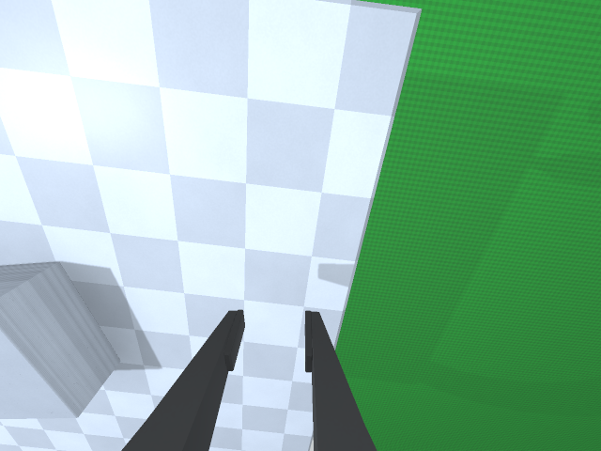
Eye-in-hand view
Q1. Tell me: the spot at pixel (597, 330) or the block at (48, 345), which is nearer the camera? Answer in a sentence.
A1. The block at (48, 345) is closer to the camera.

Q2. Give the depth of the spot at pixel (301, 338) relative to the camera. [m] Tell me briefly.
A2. 0.149 m from the camera.

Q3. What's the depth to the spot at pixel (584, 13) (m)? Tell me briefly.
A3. Close to 0.716 m.

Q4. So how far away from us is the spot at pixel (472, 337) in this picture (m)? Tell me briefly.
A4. Estimated at 1.288 m.

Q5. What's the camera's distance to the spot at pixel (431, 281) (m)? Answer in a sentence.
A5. The spot at pixel (431, 281) sits about 1.143 m away.

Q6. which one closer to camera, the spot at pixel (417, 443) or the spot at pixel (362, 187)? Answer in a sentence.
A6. The spot at pixel (362, 187) is closer to the camera.

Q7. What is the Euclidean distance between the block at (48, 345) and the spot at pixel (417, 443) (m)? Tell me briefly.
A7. Estimated: 2.407 m.

